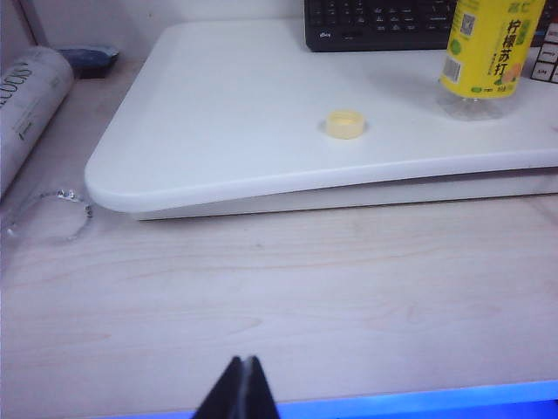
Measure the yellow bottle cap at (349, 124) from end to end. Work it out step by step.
Actual size ≈ 3.4 cm
Edge pixels: (324, 124), (364, 124)
Size in pixels = 364 − 324 = 40 px
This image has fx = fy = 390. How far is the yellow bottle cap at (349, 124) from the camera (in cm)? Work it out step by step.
Depth = focal length × actual size ÷ size in pixels = 390 × 3.4 ÷ 40 = 33.1 cm
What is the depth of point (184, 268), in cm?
30.8
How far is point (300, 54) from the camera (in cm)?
51.8
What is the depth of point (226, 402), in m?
0.080
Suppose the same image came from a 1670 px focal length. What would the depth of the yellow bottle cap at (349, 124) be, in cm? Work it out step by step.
Depth = focal length × actual size ÷ size in pixels = 1670 × 3.4 ÷ 40 = 141.9 cm
